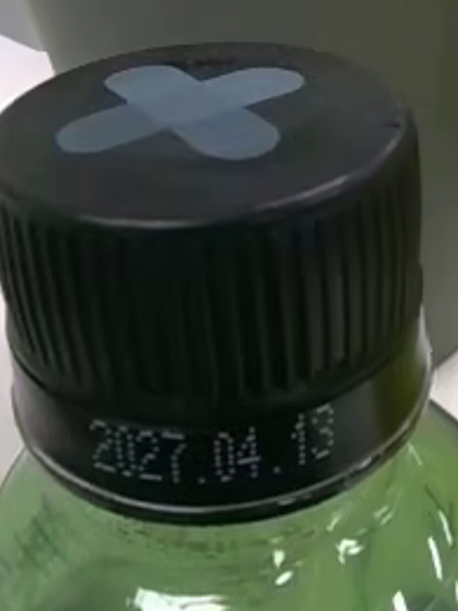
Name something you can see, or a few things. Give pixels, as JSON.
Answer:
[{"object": "black cap", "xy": [205, 205]}]

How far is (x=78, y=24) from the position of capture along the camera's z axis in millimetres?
278

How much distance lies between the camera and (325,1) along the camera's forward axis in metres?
0.245

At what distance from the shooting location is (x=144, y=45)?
266 millimetres

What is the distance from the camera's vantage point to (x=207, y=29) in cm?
25.4
